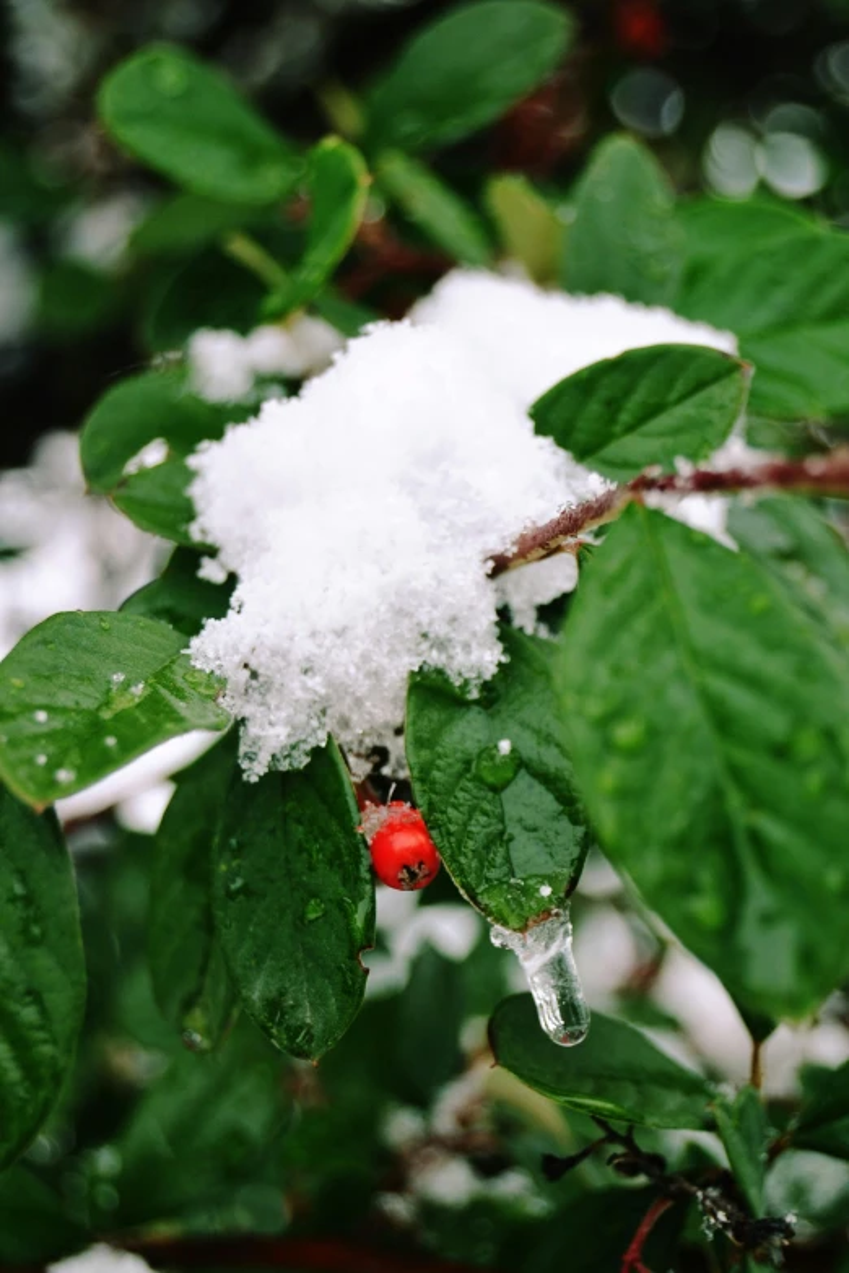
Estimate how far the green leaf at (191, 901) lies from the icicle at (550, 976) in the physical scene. 3.8cm
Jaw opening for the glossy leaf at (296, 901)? 1.3cm
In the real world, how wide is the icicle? 0.4cm
